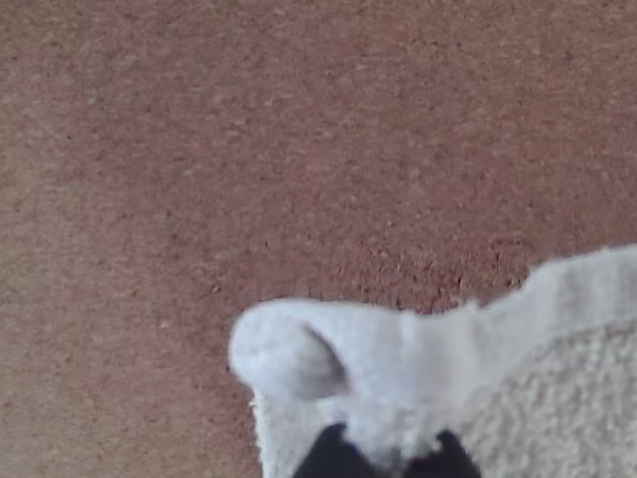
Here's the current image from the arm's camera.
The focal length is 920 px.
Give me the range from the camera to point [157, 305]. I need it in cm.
About 21.7 centimetres.
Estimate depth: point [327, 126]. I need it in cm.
Its depth is about 21.1 centimetres.
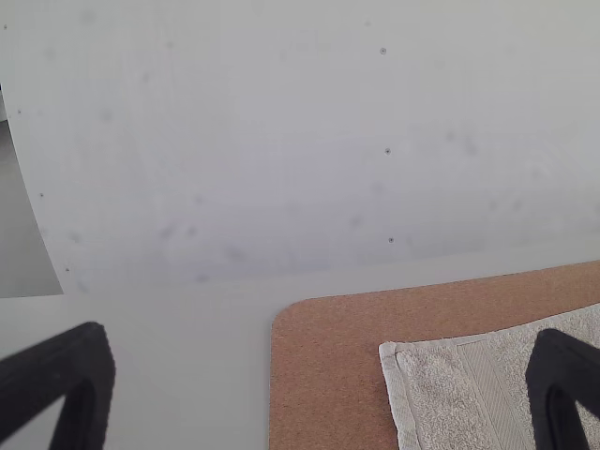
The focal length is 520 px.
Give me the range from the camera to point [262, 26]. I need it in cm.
About 62.7 centimetres.
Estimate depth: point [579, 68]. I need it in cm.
Its depth is about 67.7 centimetres.
